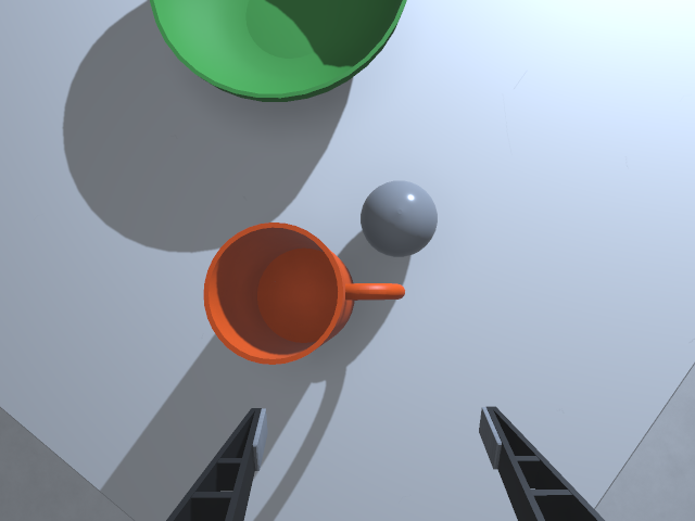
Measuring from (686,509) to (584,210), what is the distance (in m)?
1.144

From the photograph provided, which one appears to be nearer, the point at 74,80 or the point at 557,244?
the point at 557,244

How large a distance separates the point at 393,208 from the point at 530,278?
127 mm

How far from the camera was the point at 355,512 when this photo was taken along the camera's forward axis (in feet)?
1.148

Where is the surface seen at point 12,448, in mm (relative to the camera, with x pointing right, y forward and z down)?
(-891, 1230, 501)

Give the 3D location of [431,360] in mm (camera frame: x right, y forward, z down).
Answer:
(65, 355, 77)

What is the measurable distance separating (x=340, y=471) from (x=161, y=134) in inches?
12.20

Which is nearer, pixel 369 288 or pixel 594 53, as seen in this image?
pixel 369 288

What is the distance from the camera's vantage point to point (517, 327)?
353 mm

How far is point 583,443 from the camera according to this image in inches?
13.45

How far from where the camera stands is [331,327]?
0.257 meters

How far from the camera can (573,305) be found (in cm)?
35.1

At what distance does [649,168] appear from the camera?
35.5 cm

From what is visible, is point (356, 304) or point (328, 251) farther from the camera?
point (356, 304)

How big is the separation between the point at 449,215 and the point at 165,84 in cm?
26.3

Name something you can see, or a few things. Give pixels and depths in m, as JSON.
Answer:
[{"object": "mug", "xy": [281, 293], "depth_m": 0.365}, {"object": "ball", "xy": [399, 218], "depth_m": 0.311}]

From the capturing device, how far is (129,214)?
385 mm

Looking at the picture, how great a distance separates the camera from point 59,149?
0.395 metres
